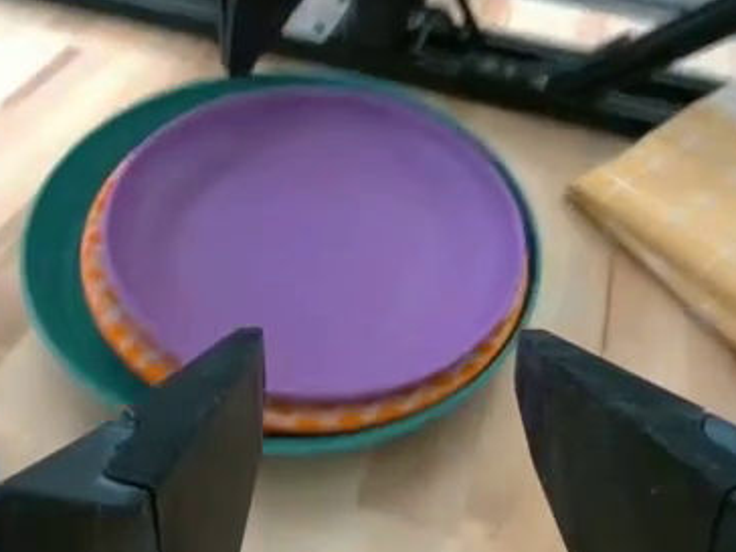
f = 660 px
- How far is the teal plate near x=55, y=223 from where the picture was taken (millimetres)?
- 319 millimetres
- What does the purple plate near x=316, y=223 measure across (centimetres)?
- 19.1 centimetres
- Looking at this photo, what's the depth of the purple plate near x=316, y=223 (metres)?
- 0.332 metres
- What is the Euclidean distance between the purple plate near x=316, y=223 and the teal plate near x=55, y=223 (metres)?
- 0.128 metres
